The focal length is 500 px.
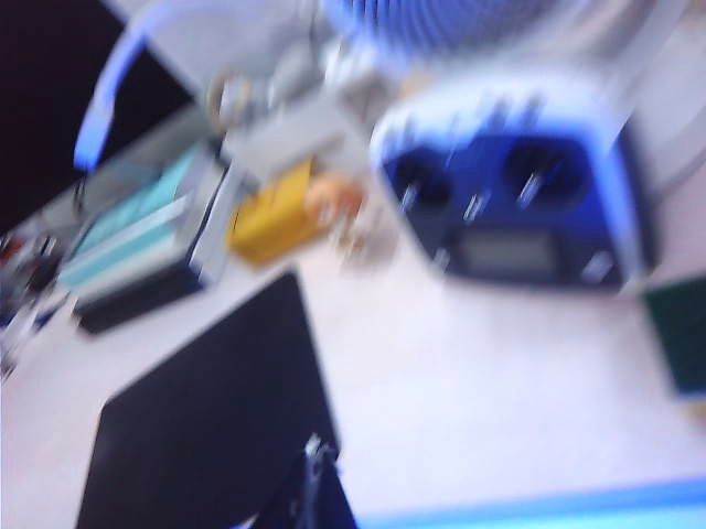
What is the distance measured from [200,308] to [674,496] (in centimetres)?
55.7

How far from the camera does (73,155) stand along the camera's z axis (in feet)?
2.154

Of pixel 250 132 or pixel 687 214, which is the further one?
pixel 250 132

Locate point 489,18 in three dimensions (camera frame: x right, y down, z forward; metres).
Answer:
(0.076, -0.144, 0.296)

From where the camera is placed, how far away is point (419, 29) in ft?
1.044

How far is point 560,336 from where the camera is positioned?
1.108ft

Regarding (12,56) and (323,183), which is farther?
(12,56)

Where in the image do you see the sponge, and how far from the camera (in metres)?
(678, 332), 0.267 metres

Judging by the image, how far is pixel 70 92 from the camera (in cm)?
59.6

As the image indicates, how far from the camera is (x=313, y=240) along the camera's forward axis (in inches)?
23.88

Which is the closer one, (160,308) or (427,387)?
(427,387)

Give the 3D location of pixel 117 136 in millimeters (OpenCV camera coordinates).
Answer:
(-305, -160, 636)

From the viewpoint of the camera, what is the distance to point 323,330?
1.600 feet

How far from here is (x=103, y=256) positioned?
0.712 metres

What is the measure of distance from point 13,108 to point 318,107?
37.5 cm

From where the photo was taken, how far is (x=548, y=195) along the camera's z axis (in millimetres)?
294

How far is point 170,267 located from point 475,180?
48.9 centimetres

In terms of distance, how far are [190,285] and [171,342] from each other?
78mm
